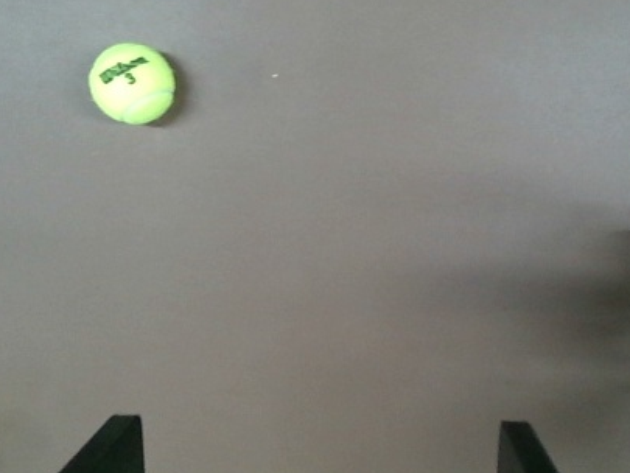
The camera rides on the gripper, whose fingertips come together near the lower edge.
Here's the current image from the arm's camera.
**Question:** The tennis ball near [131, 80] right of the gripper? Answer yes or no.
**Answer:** no

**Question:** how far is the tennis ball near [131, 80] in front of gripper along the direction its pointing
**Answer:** Looks like 34.3 cm.

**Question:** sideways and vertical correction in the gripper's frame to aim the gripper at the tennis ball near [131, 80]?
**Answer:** Go 17.7 cm left and 15.3 cm up.

